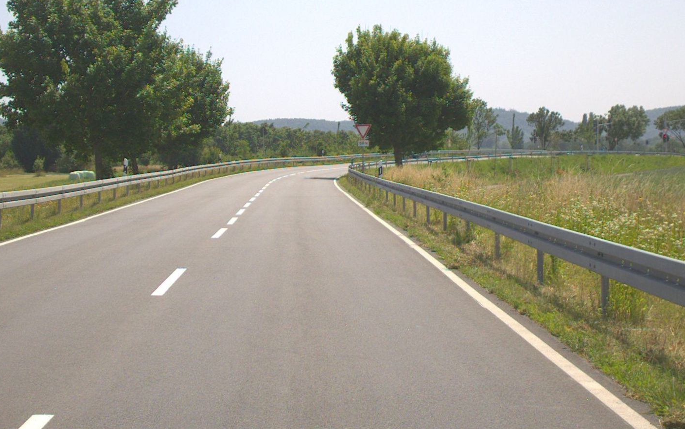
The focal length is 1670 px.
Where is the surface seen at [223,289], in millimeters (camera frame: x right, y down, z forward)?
(-1291, 804, 18075)

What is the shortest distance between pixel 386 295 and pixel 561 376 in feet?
20.7

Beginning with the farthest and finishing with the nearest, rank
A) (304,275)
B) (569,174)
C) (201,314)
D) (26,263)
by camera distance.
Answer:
(569,174), (26,263), (304,275), (201,314)

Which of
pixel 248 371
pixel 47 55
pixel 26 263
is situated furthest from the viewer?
pixel 47 55

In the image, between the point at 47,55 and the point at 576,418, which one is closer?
the point at 576,418

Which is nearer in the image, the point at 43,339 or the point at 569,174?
the point at 43,339

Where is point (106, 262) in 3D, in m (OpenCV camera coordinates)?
(-3.15, 0.63, 22.25)

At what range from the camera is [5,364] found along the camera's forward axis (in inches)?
469

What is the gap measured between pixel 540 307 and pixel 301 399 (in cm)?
596

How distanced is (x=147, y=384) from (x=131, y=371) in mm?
584

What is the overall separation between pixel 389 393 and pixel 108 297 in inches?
282

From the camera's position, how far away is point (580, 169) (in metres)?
33.2

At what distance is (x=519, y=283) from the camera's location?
18.5 meters

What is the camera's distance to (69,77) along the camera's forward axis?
71629mm

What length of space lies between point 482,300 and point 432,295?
0.69m

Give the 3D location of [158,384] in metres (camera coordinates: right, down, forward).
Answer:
(-1.20, 1.10, 10.89)

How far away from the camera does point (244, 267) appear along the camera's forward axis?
70.7ft

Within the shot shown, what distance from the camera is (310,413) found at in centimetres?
977

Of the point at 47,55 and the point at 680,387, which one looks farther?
the point at 47,55

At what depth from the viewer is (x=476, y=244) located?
84.8 ft

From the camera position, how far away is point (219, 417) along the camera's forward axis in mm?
9622

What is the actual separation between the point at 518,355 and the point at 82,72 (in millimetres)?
61422

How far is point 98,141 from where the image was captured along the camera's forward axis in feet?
243
